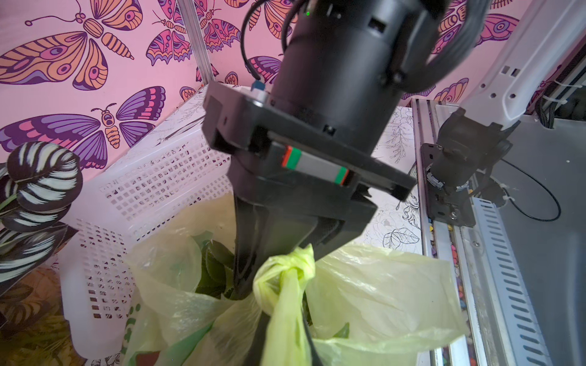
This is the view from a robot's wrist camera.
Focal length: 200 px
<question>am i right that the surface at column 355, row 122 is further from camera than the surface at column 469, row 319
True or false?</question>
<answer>False</answer>
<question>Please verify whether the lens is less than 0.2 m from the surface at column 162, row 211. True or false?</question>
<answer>False</answer>
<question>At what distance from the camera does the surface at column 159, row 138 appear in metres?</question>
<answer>0.582 m</answer>
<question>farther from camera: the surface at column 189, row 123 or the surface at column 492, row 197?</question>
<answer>The surface at column 189, row 123</answer>
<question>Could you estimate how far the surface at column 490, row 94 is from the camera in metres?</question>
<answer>0.281 m</answer>
